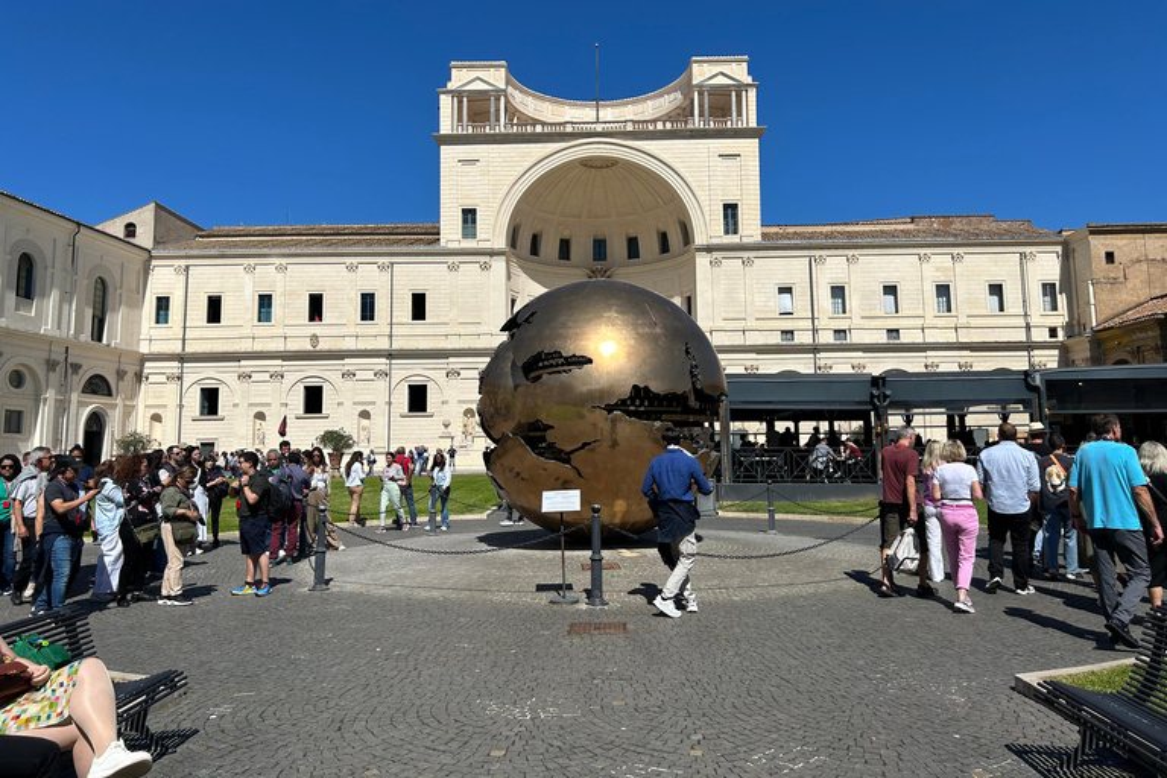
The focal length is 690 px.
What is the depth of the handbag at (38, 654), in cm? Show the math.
Edges: (15, 638), (71, 662)
Real size ≈ 32.7 cm
Size in the image = √((71 − 15)² + (662 − 638)²) = 61 px
Distance from the camera = focal length × real size ÷ size in the image = 690 × 32.7 ÷ 61 = 369.9 cm
